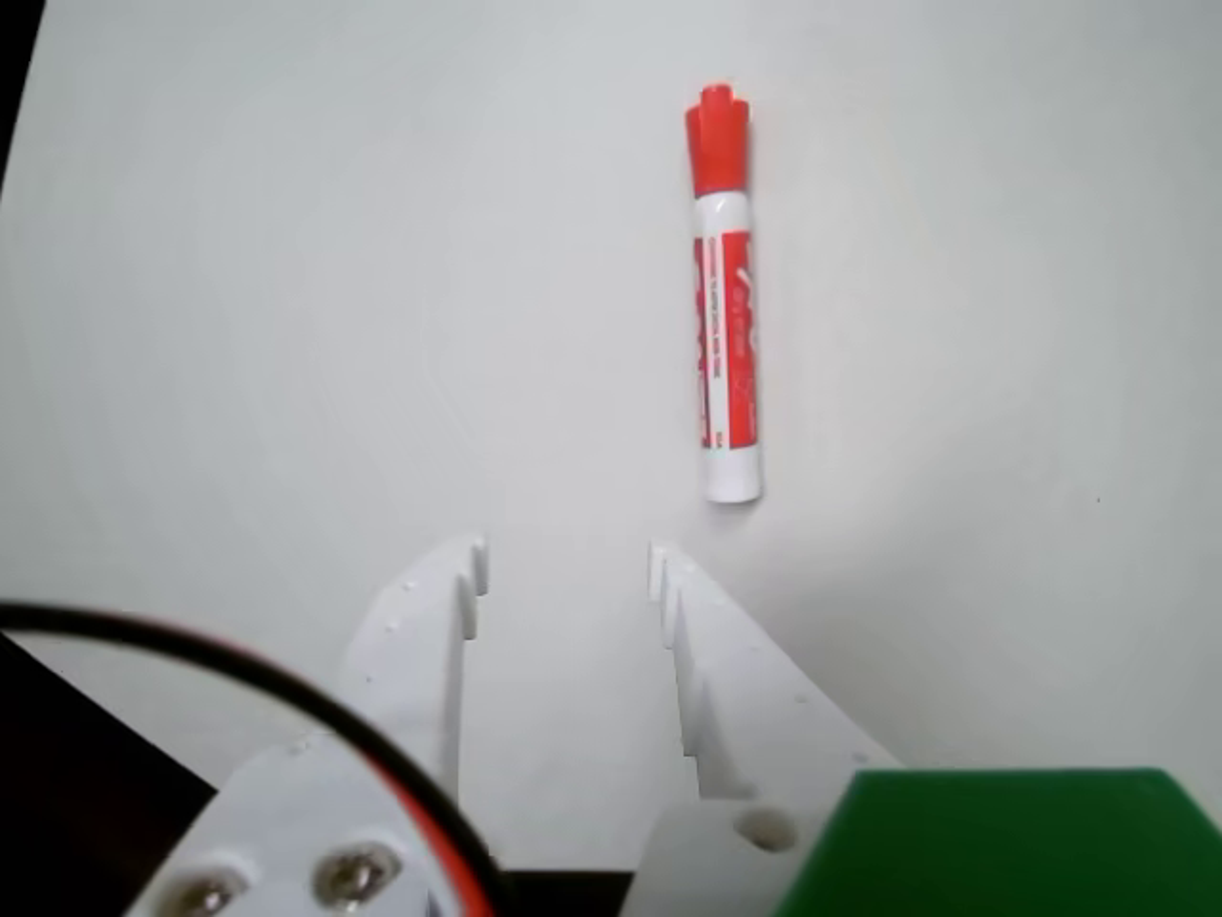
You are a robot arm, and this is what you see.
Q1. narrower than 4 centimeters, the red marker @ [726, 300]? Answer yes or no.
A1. Yes

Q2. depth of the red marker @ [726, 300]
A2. Its depth is about 18.9 centimeters.

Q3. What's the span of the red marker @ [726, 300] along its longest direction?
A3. Roughly 11.7 centimeters at its longest.

